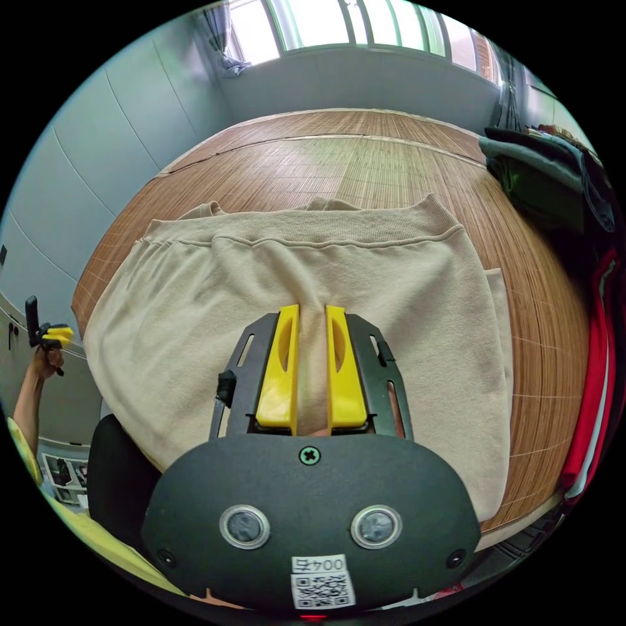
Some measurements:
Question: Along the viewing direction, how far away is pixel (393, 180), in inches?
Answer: It's 10.7 inches away.

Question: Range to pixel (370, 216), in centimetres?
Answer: Close to 20.2 centimetres.

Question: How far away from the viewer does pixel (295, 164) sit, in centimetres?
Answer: That's 33.4 centimetres.

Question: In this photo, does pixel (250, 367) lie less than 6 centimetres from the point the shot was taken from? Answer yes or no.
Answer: no

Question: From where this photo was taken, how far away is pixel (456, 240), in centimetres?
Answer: Estimated at 16.2 centimetres.

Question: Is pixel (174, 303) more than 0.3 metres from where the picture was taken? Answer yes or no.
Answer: no

